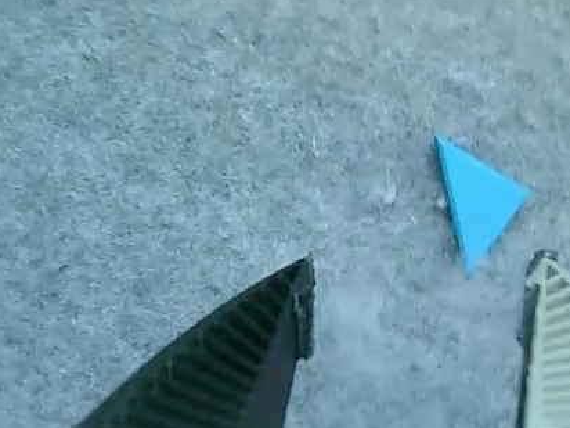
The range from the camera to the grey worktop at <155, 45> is 20.8 centimetres.
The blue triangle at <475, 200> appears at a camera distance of 19.1 centimetres.
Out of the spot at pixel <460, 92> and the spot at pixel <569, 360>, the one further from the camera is the spot at pixel <460, 92>.
